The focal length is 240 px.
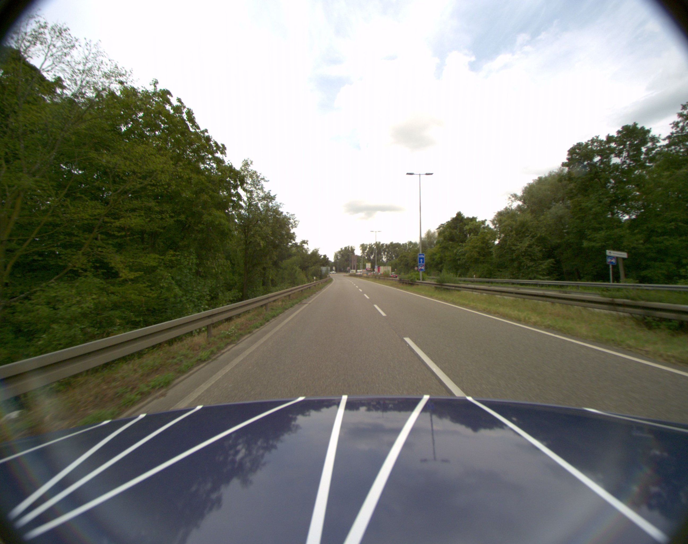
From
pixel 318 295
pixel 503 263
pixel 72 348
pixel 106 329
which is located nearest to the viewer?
pixel 72 348

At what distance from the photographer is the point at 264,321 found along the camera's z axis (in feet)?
27.4

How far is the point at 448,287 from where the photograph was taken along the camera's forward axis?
14.4 meters

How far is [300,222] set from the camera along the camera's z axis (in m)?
18.6

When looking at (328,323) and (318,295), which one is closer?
(328,323)

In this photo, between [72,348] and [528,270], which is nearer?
[72,348]

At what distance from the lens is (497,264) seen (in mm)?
39326

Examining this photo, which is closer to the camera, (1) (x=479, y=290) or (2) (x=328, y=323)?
(2) (x=328, y=323)

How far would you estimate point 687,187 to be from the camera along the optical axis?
69.9 feet

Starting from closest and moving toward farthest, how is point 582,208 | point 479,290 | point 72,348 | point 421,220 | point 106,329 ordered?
point 72,348 → point 106,329 → point 479,290 → point 421,220 → point 582,208

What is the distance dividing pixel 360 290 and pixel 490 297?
1148 centimetres

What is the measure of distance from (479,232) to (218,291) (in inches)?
1783

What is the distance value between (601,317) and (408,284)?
1750 centimetres

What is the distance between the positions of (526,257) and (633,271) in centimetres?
992

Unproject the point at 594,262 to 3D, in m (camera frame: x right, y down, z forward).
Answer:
(29.99, -1.48, 29.05)

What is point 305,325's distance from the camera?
7.98 metres

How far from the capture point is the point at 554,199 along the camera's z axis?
4326 centimetres

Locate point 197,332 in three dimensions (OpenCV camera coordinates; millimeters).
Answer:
(-2975, 1170, 4862)

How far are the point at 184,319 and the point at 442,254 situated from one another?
60.7 m

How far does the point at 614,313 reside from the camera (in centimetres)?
545

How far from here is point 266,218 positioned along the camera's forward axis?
15.7 meters

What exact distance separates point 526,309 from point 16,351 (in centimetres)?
1392

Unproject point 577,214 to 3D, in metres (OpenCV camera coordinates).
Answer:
(29.97, -7.75, 31.21)
